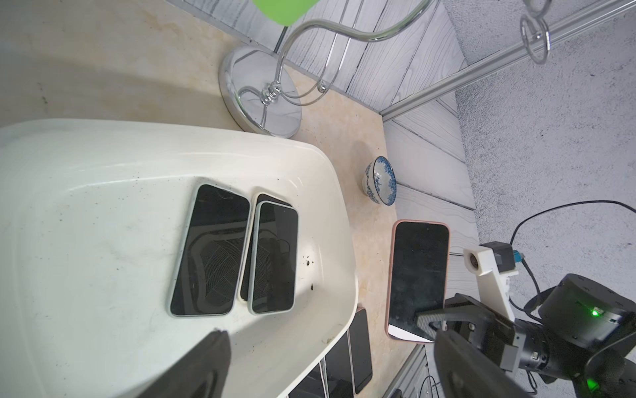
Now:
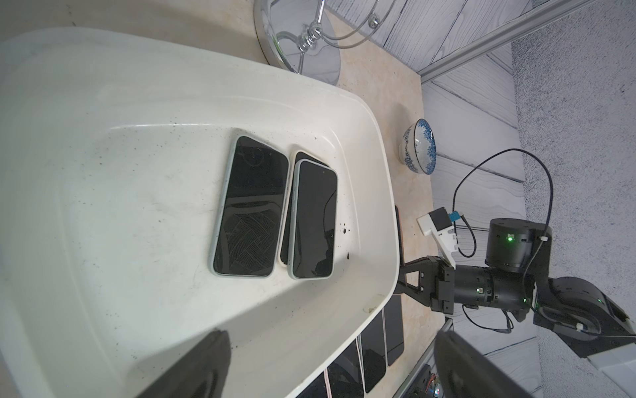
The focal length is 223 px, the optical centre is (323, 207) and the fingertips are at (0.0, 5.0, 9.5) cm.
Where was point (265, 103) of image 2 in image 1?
[226, 155]
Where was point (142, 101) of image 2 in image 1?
[104, 163]
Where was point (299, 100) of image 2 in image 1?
[257, 152]
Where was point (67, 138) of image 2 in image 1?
[28, 200]
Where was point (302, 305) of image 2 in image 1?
[264, 339]
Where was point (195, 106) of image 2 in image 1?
[157, 163]
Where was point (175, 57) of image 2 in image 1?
[140, 132]
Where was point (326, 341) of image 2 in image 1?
[284, 373]
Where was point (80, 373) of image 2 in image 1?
out of view
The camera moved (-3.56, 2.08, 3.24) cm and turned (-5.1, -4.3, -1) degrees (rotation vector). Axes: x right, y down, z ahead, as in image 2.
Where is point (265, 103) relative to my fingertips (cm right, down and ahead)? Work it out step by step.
Same point in image 1: (226, 155)
Lens distortion: small, but non-square pixels can throw off triangulation
Depth by eye: about 24.6 cm
Right of the camera: about -6.5 cm
Down from the camera: about -10.8 cm
From the fingertips = (right, down, depth) - fingertips = (-6.5, -10.8, 24.6) - (0.0, 5.0, 9.5) = (-6.5, -15.8, 15.1) cm
Would closing now pinch that exact spot? no
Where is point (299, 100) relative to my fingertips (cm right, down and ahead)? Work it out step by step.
Same point in image 1: (257, 152)
Lens distortion: small, but non-square pixels can throw off triangulation
Depth by eye: about 26.1 cm
Right of the camera: about -2.8 cm
Down from the camera: about -11.8 cm
From the fingertips = (right, down, depth) - fingertips = (-2.8, -11.8, 26.1) - (0.0, 5.0, 9.5) = (-2.8, -16.8, 16.6) cm
Would closing now pinch that exact spot? no
